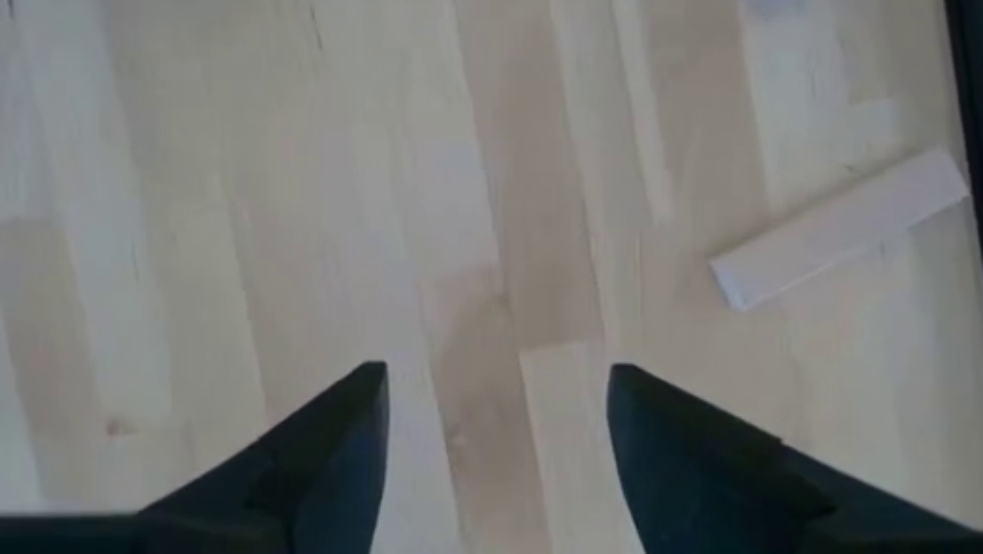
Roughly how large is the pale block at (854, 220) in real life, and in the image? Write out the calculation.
Real size ≈ 12.8 cm
Edge pixels: (721, 288), (958, 168)
Apparent size = √((958 − 721)² + (288 − 168)²) = 266 px
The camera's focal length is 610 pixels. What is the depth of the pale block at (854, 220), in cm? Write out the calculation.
Depth = focal length × real size ÷ apparent size = 610 × 12.8 ÷ 266 = 29.4 cm
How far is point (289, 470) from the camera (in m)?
0.067
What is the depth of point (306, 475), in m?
0.066
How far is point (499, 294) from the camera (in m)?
0.329
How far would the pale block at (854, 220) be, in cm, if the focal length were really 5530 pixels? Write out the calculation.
Depth = focal length × real size ÷ apparent size = 5530 × 12.8 ÷ 266 = 266.1 cm
